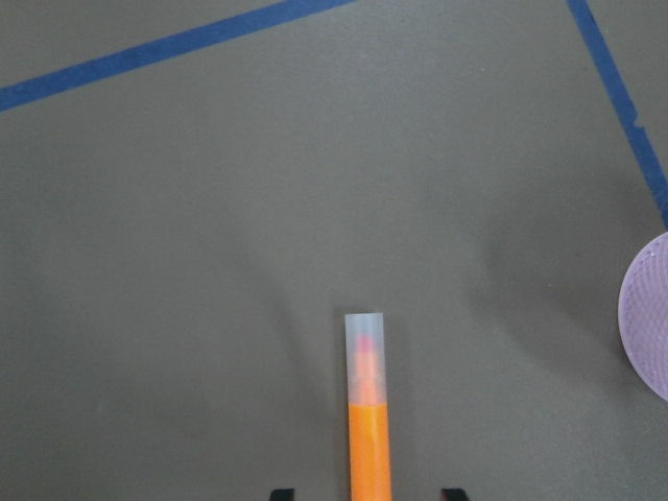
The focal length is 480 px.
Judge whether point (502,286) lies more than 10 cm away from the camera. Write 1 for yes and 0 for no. 1
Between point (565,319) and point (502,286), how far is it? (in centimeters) About 3.1 cm
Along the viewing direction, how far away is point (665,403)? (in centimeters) About 20.9 cm
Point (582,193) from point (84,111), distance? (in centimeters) About 22.3 cm
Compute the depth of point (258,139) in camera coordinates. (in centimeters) About 21.1 cm
